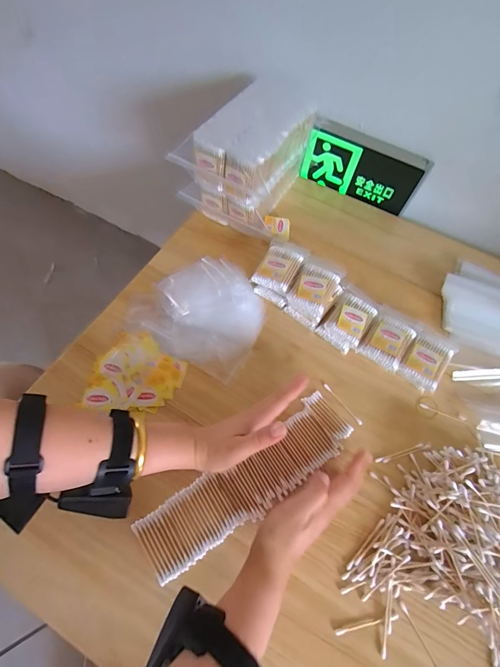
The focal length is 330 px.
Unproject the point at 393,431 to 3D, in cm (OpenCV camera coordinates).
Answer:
(19.7, 13.4, 45.3)

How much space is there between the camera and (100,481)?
0.323 m

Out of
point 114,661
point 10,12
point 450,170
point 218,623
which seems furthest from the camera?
point 10,12

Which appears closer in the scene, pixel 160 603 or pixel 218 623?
pixel 218 623

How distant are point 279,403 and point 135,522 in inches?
8.67

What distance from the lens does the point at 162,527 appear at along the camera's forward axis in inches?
15.23

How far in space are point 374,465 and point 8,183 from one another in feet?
5.296

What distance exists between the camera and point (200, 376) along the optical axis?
47.7 cm

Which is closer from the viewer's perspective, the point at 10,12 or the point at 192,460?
the point at 192,460

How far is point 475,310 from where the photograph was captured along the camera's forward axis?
51.6cm

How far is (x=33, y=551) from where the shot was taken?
374 mm

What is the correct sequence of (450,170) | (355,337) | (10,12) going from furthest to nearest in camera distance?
(10,12), (450,170), (355,337)

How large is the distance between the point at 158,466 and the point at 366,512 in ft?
0.848

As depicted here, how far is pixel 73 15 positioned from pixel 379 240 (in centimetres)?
89.7

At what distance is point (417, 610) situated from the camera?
36.3 centimetres

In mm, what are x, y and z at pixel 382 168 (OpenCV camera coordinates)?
(234, -292, 585)

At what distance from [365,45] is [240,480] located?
63.7 cm

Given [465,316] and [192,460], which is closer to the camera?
[192,460]

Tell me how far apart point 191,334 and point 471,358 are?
1.373ft

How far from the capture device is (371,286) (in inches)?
23.11

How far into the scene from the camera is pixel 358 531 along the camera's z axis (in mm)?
397

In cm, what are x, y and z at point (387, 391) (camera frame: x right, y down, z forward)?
(19.8, 8.3, 47.8)

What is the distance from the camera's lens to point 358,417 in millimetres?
459
